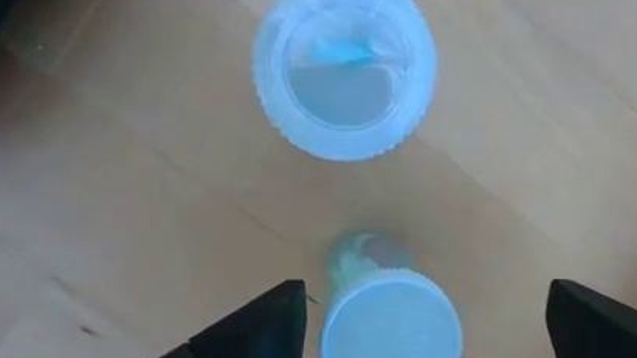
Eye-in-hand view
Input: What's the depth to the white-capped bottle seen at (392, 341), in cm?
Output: Roughly 8.9 centimetres.
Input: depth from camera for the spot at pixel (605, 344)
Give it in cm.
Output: Roughly 7.3 centimetres.
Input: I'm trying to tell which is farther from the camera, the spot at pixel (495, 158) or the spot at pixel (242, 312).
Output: The spot at pixel (495, 158).
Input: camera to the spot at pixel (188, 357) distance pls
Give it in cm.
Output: Roughly 6.9 centimetres.
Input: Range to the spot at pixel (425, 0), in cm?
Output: Roughly 14.5 centimetres.
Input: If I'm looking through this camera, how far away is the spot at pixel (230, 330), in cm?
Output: Roughly 7.7 centimetres.
